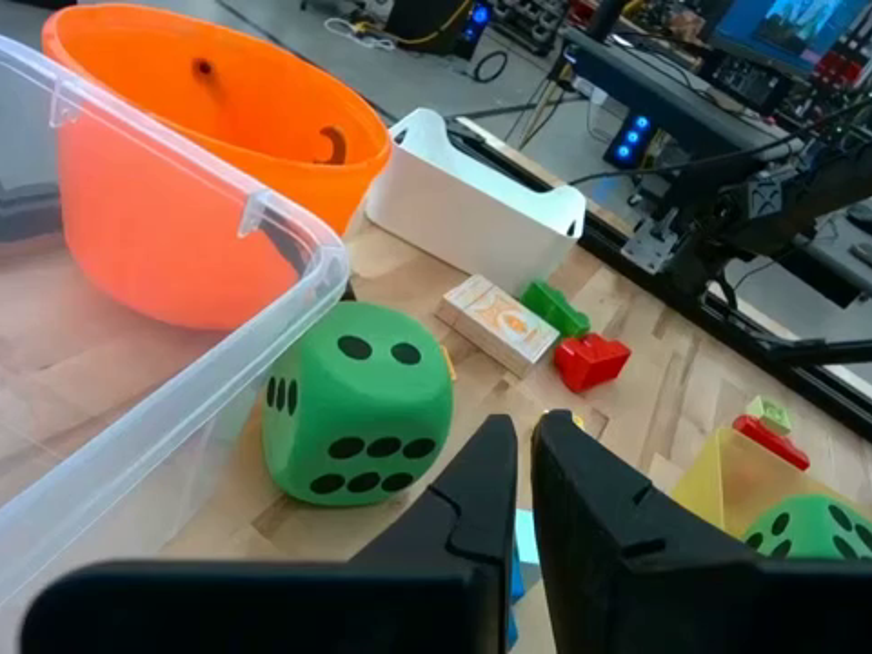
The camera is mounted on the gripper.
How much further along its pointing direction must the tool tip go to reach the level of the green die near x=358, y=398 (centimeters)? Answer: Estimated 14.2 cm.
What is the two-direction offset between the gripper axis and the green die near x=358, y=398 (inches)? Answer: Shift 2.3 in to the left and 2.5 in down.
